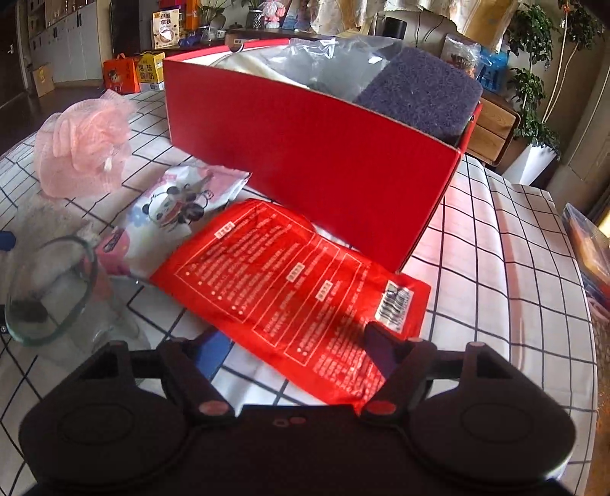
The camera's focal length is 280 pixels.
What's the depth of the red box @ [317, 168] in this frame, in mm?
185 mm
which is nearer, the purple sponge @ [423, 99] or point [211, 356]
point [211, 356]
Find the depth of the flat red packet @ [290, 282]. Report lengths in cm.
17.0 cm
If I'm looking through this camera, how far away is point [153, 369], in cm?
8.1 cm
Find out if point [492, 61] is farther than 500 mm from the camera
yes
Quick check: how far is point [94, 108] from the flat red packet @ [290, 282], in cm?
24.5 cm
